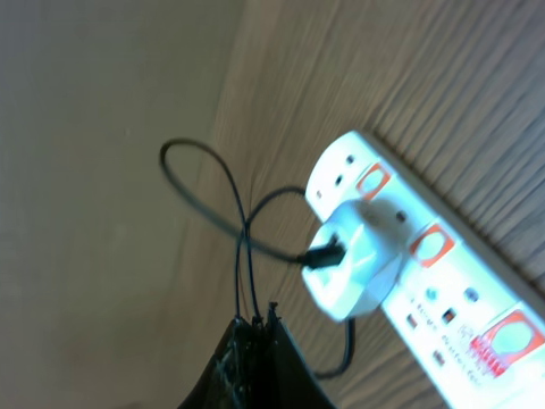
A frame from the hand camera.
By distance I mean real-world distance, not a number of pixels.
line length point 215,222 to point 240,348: 45.4cm
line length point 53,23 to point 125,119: 13.3cm
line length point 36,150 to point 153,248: 27.4cm
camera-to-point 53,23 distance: 36.6cm
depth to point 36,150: 45.4cm
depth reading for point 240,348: 7.3cm
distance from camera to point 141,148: 51.1cm
